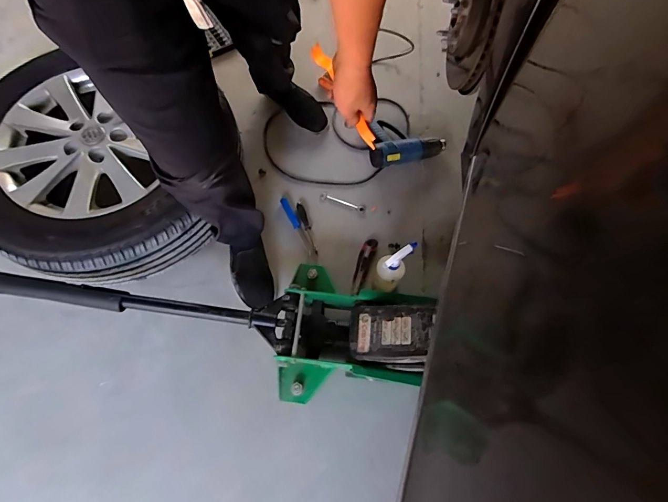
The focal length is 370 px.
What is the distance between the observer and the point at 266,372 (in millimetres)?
1010

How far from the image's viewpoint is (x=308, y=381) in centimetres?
88.0

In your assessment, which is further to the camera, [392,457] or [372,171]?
[372,171]

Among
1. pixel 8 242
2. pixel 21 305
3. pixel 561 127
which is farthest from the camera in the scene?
pixel 21 305

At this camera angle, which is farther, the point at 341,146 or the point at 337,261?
the point at 341,146

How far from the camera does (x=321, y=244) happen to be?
1109 millimetres

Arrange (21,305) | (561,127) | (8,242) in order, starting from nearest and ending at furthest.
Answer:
(8,242), (561,127), (21,305)

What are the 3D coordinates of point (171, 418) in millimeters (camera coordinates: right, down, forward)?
(-415, 428, 956)

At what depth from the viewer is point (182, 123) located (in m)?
0.55

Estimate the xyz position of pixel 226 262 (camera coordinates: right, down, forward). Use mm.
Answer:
(-299, 31, 1045)

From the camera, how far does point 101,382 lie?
99.1cm

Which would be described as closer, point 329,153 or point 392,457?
point 392,457

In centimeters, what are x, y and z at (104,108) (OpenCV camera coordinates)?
(-61.6, -38.3, 100.6)

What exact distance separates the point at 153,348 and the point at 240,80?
2.877 ft

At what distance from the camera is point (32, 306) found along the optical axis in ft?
3.46

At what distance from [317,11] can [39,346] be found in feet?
5.30

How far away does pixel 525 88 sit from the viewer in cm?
100.8

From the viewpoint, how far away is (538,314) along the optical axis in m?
0.88

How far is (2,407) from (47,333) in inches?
8.37

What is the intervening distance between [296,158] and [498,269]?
70.9 cm

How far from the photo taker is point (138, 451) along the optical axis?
3.098ft

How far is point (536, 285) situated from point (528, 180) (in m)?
0.27

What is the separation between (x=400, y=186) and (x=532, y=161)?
40.2 cm
